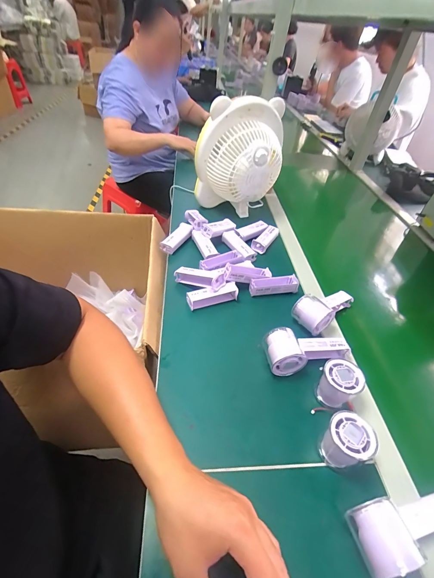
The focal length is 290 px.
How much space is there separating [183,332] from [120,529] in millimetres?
306

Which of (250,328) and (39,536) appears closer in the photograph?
(39,536)

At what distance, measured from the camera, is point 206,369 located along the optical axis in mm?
492

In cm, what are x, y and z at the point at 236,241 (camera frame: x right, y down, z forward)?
(4.7, -11.9, 72.0)

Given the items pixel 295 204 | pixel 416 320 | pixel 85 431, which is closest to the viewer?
pixel 85 431

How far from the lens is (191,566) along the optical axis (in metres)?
0.241

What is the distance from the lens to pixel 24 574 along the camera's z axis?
11.49 inches

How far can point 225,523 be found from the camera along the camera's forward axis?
250 mm

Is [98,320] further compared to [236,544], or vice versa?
[98,320]

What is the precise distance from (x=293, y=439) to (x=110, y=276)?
644mm

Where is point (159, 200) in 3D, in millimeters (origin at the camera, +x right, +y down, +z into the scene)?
(-283, -441, 1444)

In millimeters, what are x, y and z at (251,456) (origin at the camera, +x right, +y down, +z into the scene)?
(46, 225, 390)

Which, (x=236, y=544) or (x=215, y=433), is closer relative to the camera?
(x=236, y=544)

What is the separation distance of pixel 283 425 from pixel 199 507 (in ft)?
0.661

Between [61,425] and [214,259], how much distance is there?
0.420 m

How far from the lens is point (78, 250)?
2.558 feet

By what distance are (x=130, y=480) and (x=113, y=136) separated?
1146 mm

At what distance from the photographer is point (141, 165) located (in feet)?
4.463

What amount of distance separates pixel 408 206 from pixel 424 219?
0.167 meters

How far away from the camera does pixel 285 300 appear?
0.618 metres

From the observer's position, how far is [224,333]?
542mm

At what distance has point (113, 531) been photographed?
1.374 ft

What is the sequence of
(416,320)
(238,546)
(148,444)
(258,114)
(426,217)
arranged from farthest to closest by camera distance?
1. (416,320)
2. (426,217)
3. (258,114)
4. (148,444)
5. (238,546)
